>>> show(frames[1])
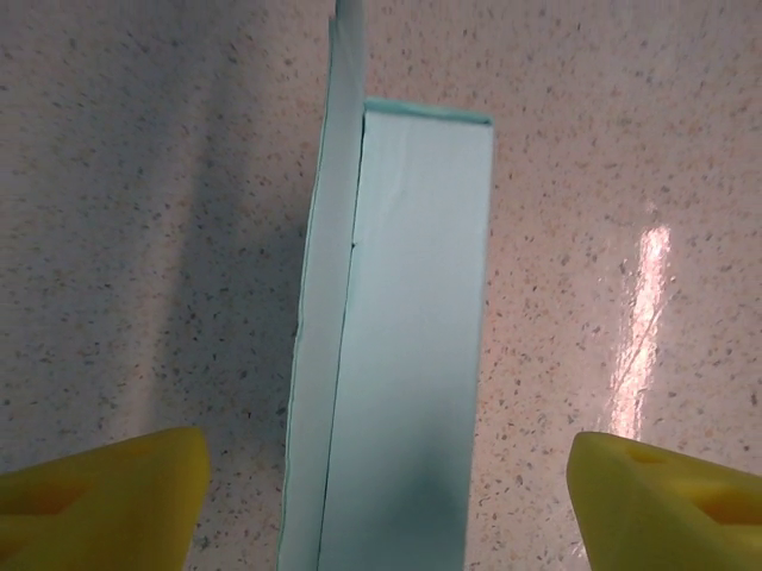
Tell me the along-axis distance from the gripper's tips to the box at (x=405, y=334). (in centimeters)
4.1
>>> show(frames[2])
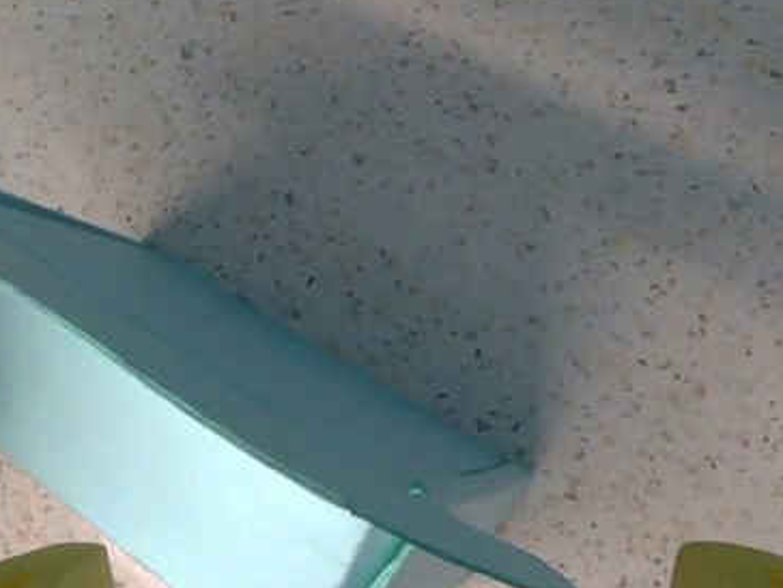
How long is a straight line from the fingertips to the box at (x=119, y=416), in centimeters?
9.1
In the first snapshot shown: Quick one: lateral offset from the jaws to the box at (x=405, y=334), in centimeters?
0.5 to the right
